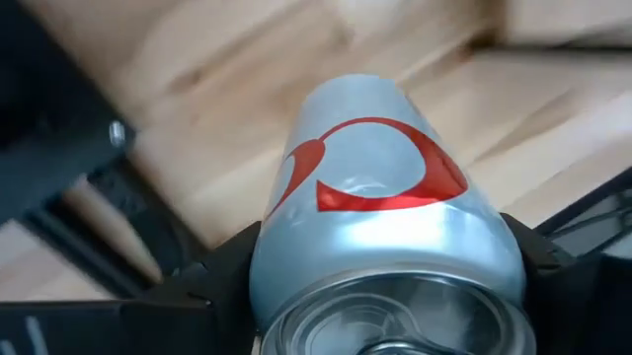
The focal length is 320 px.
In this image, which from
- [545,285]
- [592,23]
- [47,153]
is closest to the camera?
[545,285]

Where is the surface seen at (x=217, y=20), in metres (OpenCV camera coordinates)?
(-0.065, -0.103, 0.205)

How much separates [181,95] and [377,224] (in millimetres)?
196

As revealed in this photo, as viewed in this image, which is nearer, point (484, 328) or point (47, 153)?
point (484, 328)

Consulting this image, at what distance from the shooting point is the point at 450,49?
0.252m

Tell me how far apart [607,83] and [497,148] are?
0.410 ft

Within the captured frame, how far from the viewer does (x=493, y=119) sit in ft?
0.943

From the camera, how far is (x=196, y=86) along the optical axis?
21.7cm

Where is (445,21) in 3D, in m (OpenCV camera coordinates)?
(0.098, -0.122, 0.243)

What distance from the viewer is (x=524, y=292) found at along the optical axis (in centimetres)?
6.8

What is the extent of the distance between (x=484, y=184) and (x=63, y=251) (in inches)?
13.97

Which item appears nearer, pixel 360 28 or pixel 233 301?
pixel 233 301

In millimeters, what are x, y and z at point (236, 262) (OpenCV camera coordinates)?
(-19, 20, 76)

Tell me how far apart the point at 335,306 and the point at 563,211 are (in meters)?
0.395

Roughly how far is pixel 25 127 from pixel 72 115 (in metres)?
0.023

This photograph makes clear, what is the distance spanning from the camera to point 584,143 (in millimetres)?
326

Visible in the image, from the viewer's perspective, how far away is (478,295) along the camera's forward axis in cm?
6.6

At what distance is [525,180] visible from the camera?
0.326 metres

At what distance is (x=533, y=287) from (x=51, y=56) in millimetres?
242

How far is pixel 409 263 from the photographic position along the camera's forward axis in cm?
6.2

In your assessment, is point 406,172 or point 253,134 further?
point 253,134

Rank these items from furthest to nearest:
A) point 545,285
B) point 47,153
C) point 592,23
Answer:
1. point 592,23
2. point 47,153
3. point 545,285

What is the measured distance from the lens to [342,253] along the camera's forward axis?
6.5 centimetres
